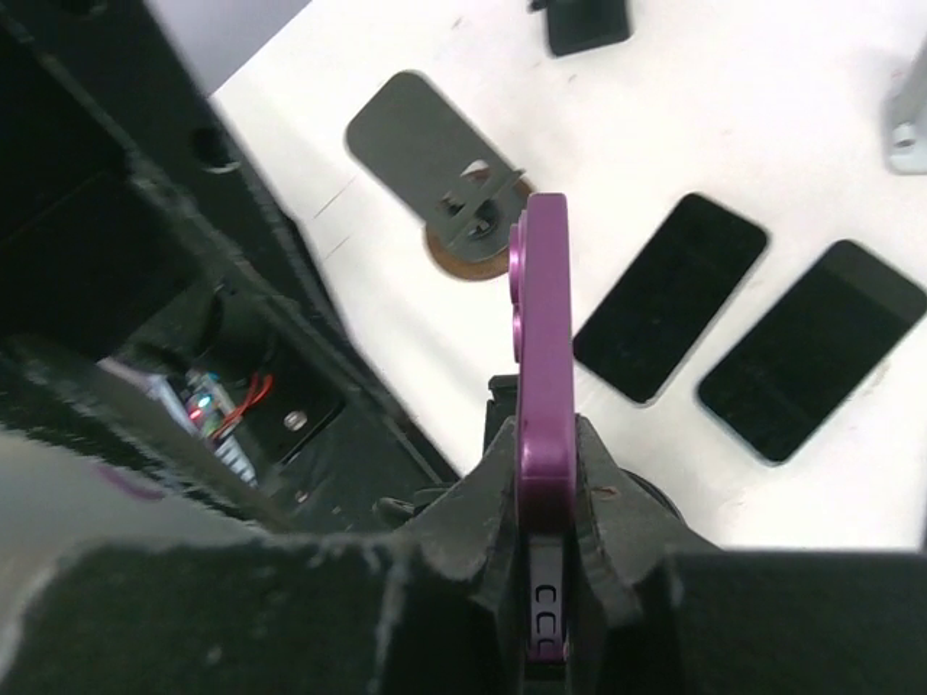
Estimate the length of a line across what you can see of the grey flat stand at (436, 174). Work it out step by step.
Physical span ≈ 6.7 cm
Endpoints: (407, 205), (477, 134)
Apparent span = sqrt((477 - 407)^2 + (205 - 134)^2) = 100 px
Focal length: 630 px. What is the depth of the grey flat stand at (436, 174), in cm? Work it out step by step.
Depth = focal length * physical span / apparent span = 630 * 6.7 / 100 = 42.2 cm
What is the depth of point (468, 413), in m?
0.441
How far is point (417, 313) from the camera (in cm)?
47.5
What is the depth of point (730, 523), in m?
0.374
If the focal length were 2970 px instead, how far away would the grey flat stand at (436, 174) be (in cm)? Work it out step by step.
Depth = focal length * physical span / apparent span = 2970 * 6.7 / 100 = 199.0 cm
